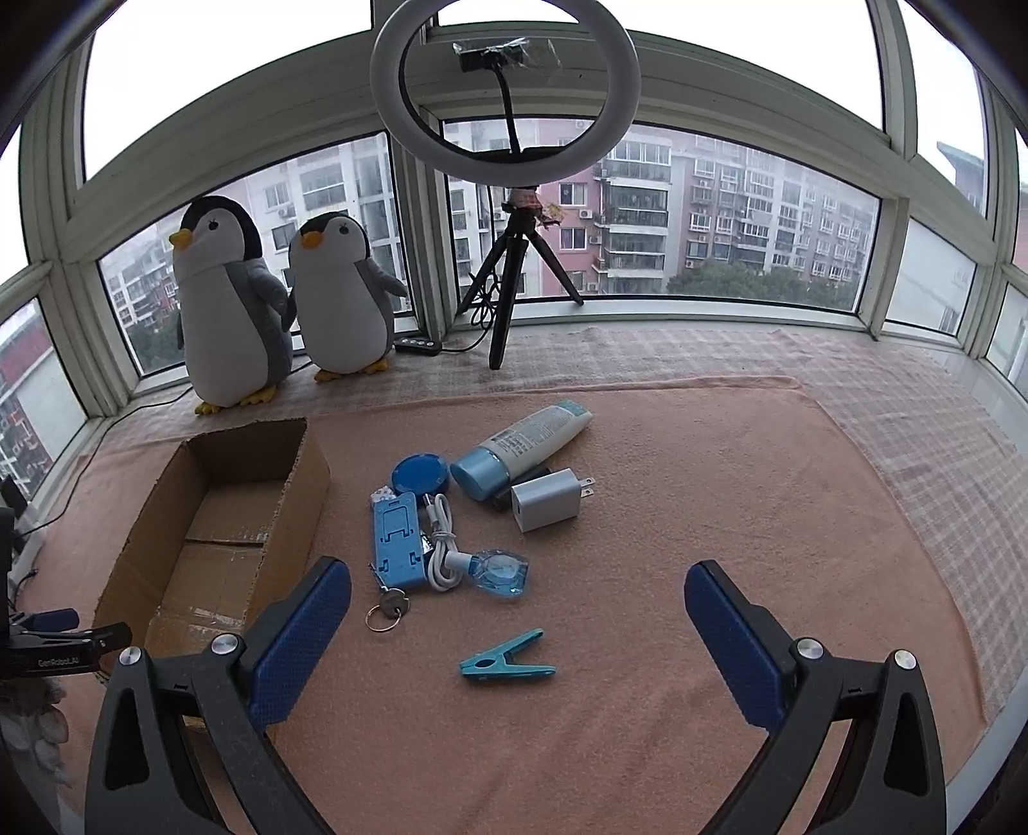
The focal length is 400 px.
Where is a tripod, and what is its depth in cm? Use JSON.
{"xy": [513, 228], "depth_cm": 42.2}
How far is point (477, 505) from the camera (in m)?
0.316
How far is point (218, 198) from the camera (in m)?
0.333
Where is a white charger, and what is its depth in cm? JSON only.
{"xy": [550, 507], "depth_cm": 28.2}
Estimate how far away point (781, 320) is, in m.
0.577
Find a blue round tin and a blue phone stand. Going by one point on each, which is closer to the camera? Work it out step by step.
Blue round tin: pixel (421, 473), depth ≈ 32.6 cm
Blue phone stand: pixel (396, 543), depth ≈ 27.4 cm
Comparison: 27.4 < 32.6
Closer: blue phone stand
